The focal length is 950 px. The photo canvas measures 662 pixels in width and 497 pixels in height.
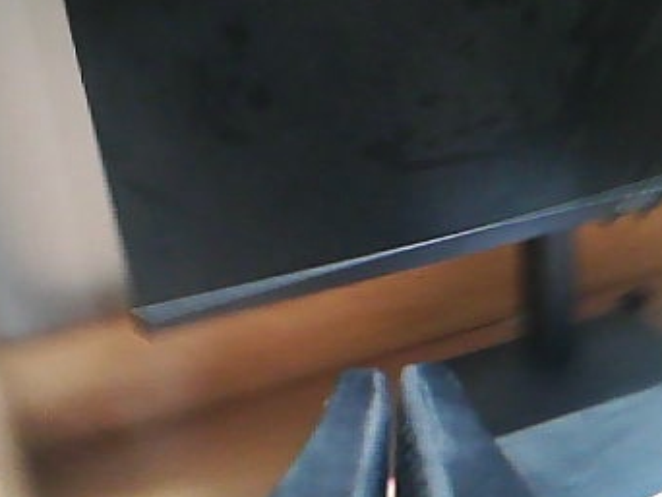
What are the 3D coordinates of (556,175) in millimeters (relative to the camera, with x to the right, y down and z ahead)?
(118, -38, 493)

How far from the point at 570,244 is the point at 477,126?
177 millimetres

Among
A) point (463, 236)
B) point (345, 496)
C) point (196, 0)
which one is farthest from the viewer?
point (463, 236)

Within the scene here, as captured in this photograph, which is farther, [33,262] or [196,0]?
[33,262]

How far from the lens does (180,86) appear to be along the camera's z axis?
0.412 meters

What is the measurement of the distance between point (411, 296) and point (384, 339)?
0.119 feet

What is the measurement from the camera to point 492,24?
0.450 meters

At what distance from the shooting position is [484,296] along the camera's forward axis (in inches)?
27.28

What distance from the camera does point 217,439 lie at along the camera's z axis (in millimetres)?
610

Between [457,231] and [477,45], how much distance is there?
0.314 feet

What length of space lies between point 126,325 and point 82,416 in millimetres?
66

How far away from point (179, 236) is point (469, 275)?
0.979ft

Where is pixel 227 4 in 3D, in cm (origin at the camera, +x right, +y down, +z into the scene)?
(-4.4, -10.4, 40.5)

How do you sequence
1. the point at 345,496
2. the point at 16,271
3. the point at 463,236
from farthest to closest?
1. the point at 16,271
2. the point at 463,236
3. the point at 345,496

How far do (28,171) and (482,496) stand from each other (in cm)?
53.4

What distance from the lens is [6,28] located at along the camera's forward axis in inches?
21.16

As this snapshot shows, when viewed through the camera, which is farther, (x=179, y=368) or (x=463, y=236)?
(x=179, y=368)

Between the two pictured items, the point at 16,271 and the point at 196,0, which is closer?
the point at 196,0

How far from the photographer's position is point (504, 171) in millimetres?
482

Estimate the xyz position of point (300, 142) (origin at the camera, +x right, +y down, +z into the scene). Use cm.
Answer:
(-1.4, -4.9, 44.0)

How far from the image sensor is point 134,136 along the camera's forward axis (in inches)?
16.28

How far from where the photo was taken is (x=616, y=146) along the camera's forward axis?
498 millimetres

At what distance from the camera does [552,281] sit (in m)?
0.623
